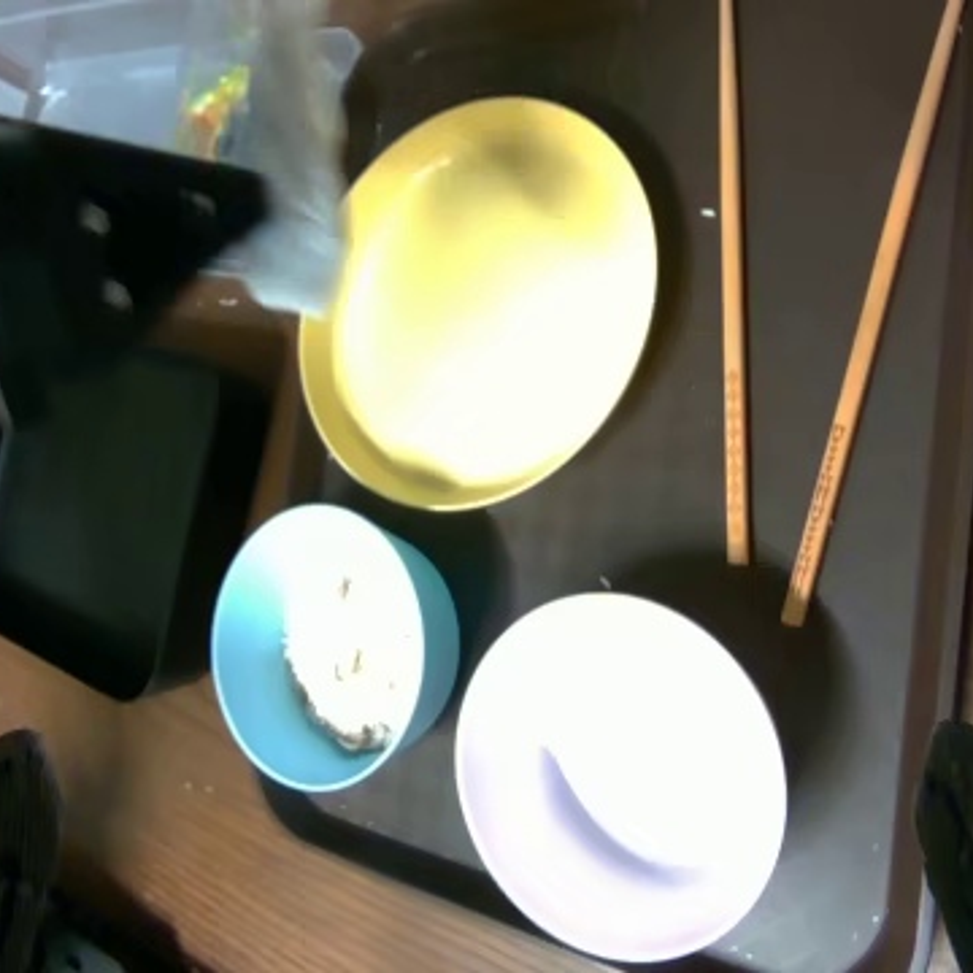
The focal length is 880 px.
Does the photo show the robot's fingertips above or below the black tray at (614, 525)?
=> In the photo, the robot's fingertips are below the black tray at (614, 525).
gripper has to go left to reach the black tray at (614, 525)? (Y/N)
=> N.
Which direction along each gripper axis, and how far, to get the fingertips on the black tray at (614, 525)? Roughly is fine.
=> Measured from the fingertips in the gripper frame, the black tray at (614, 525) lies 2 in to the right, 4 in down and 10 in forward.
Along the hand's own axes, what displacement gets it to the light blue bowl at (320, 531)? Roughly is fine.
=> Go 3 in to the left, 4 in down and 11 in forward.
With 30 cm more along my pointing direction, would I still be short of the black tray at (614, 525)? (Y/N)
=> N.
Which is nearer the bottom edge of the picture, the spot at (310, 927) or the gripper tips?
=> The spot at (310, 927) is nearer the bottom of the picture than the gripper tips.
